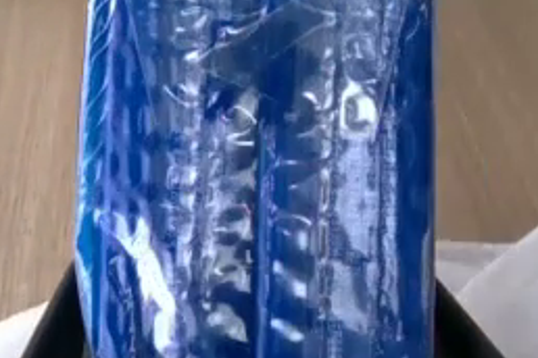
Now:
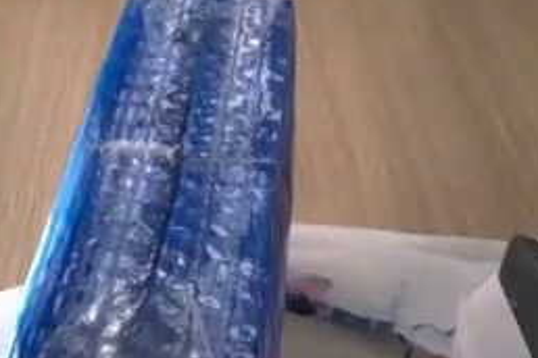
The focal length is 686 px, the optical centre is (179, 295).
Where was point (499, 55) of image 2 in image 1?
[459, 45]
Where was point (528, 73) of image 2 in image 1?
[487, 62]
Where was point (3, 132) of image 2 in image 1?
out of view
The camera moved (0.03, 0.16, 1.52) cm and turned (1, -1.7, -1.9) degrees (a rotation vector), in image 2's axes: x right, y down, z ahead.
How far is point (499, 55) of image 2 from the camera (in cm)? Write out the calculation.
Same point in image 1: (459, 45)
Lens distortion: small
Without the rotation = (459, 45) rotated by (-1, 1.7, 1.9) degrees = (489, 65)
Shift in x = 489 - 499 = -10 px
Pixels from centre = 489 - 179 = 310 px
Depth = (focal length · move right - pixels from centre · move ahead) / shift = (686 · 0.03 - 310 · 1.52) / (-10) = (20.58 - 471.2) / (-10) = -450.62 / (-10) = 45.1 cm
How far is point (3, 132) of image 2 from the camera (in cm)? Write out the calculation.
Same point in image 1: out of view, so can't triangulate
Estimated depth ≈ 41.0 cm
